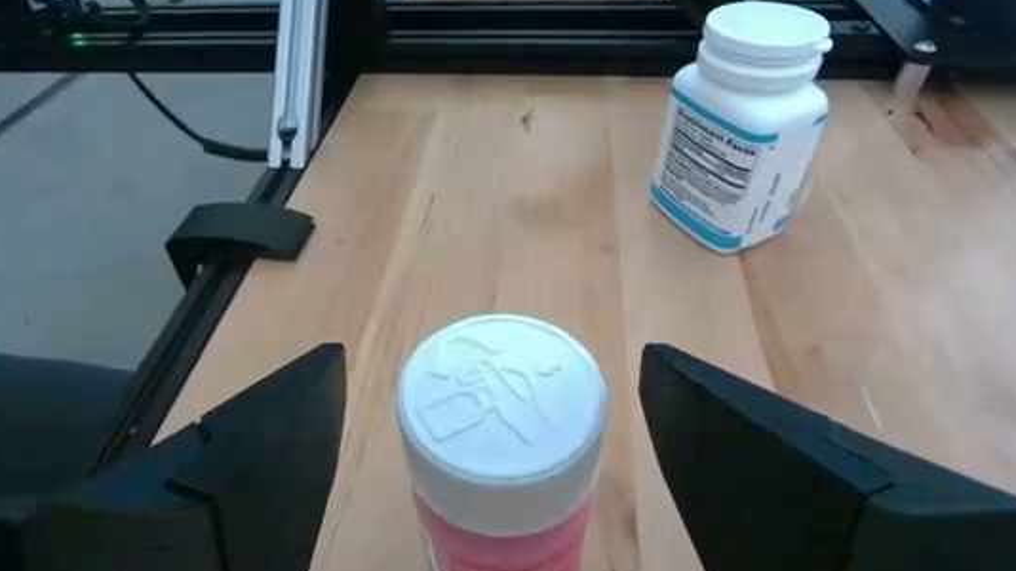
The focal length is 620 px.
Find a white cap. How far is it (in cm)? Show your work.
Pixel: (505, 389)
Opposite edges: (502, 315), (502, 535)
Span in pixels = 535 - 315 = 220 px
Physical span ~ 4.0 cm
Depth = focal length * physical span / span in pixels = 620 * 4.0 / 220 = 11.3 cm
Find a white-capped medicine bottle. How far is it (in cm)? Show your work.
Pixel: (748, 101)
Opposite edges: (700, 241), (783, 4)
Span in pixels = sqrt((783 - 700)**2 + (241 - 4)**2) = 251 px
Physical span ~ 8.9 cm
Depth = focal length * physical span / span in pixels = 620 * 8.9 / 251 = 22.0 cm
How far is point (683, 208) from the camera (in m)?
0.249
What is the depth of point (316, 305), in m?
0.237
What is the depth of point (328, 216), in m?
0.279
